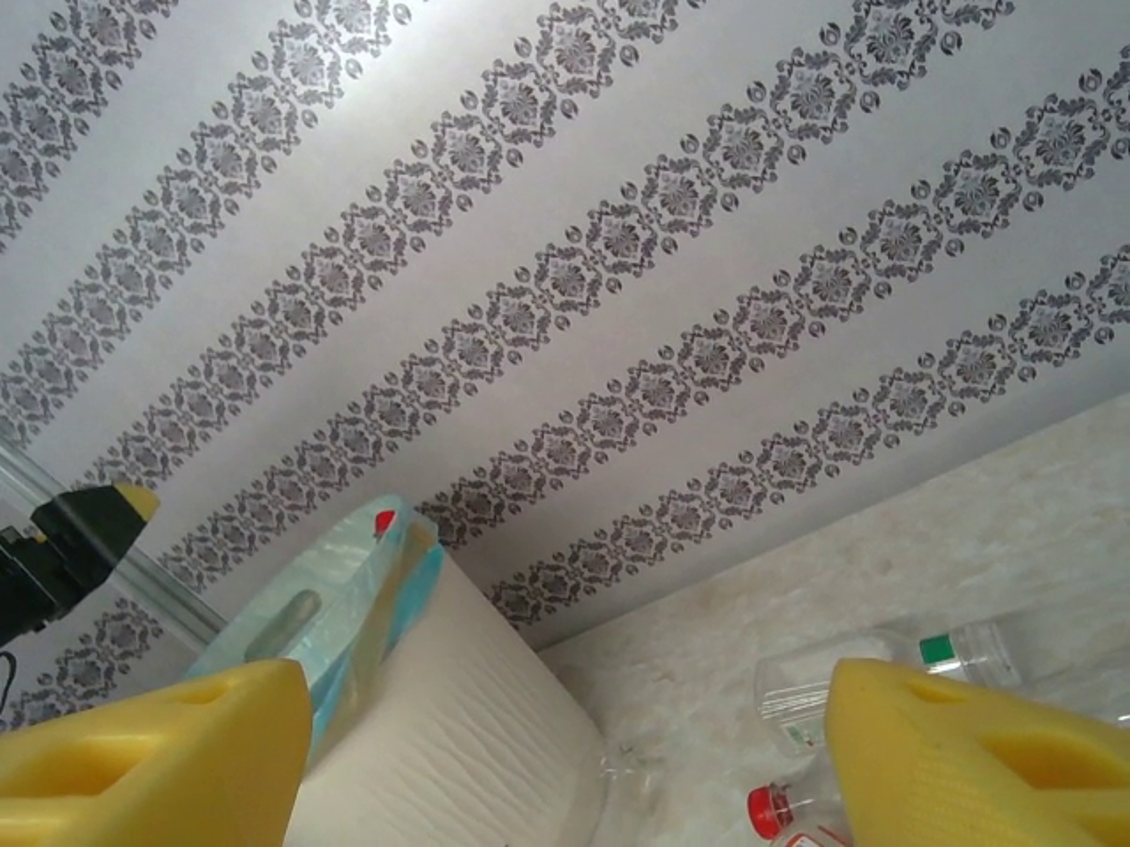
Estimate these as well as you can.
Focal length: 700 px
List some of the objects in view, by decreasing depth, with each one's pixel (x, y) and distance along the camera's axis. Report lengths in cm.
light blue plastic bag: [313, 611], 68.6 cm
white trash bin: [467, 738], 50.8 cm
clear plastic bottle: [1010, 650], 45.6 cm
clear plastic bottle: [807, 802], 44.8 cm

